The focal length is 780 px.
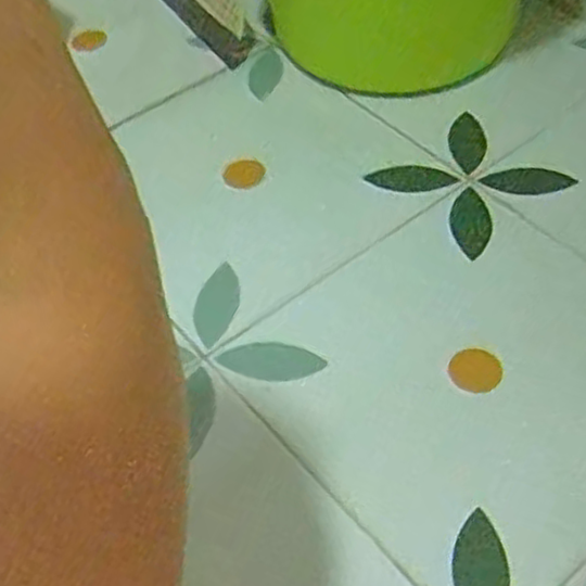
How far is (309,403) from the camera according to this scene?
0.594m

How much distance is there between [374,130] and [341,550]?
446 millimetres

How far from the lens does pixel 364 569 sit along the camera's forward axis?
0.504m

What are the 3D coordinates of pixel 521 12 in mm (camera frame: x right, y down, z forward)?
(242, -296, 835)

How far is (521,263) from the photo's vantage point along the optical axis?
2.167 feet

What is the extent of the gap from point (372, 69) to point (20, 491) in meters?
0.846

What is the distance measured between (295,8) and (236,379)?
47.5 cm

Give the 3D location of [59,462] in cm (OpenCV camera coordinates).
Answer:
(-7.4, 5.4, 24.6)

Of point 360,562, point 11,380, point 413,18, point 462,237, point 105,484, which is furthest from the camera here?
point 413,18

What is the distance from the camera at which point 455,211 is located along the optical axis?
70.5cm

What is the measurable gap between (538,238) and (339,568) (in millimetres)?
339

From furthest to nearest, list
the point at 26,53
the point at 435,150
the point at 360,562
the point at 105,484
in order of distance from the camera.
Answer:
1. the point at 435,150
2. the point at 360,562
3. the point at 105,484
4. the point at 26,53

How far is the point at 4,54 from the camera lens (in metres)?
0.193

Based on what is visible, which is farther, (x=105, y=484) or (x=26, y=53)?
(x=105, y=484)

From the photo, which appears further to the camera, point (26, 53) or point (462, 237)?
point (462, 237)

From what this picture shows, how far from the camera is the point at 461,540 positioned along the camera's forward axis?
20.12 inches

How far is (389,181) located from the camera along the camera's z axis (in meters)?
0.742

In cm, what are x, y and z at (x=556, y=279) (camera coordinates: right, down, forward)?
(21.6, -1.1, 63.5)

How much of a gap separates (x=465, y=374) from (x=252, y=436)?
0.554ft

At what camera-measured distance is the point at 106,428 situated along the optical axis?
24.6 cm

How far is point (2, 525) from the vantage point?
24.7 centimetres

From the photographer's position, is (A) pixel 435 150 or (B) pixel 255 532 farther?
(A) pixel 435 150

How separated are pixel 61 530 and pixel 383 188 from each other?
0.540 meters
